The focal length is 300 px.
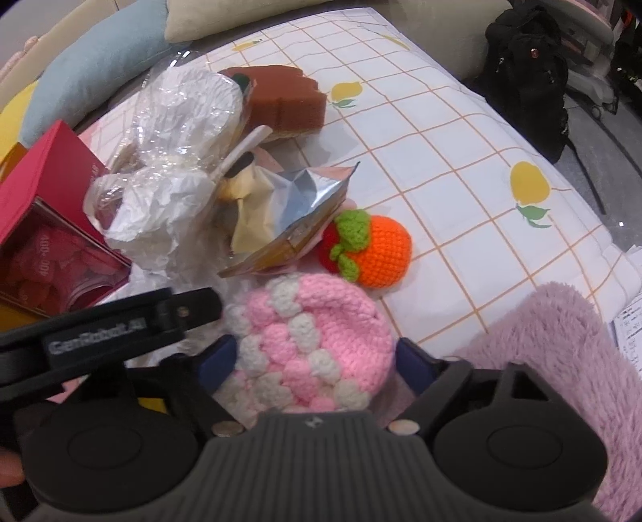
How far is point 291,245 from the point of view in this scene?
5.96 inches

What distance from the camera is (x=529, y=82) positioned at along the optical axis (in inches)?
17.51

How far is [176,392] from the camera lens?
0.218 ft

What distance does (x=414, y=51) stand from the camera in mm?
325

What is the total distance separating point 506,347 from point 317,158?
19.1cm

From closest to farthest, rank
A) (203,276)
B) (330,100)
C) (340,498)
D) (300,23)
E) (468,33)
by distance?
(340,498) → (203,276) → (330,100) → (300,23) → (468,33)

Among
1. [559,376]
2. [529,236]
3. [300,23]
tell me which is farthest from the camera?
[300,23]

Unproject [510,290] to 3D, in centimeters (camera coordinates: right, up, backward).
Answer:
(12.4, -1.3, -16.3)

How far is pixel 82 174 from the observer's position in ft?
0.595

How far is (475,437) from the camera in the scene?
0.049 meters

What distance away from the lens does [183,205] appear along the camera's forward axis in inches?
4.66

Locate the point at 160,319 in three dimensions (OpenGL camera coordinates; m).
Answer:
(-0.048, -0.015, -0.082)

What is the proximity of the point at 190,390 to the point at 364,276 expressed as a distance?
106mm

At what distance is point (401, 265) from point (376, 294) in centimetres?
3.2

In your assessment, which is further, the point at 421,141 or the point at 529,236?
the point at 421,141

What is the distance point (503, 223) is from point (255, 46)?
401 millimetres

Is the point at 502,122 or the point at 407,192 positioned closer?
the point at 407,192

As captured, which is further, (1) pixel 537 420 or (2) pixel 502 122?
(2) pixel 502 122

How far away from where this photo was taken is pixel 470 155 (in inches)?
8.11

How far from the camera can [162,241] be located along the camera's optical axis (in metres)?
0.124

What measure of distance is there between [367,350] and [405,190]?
5.23 inches

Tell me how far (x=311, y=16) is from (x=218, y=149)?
1.427ft

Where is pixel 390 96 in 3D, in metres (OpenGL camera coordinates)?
(0.070, 0.167, -0.247)
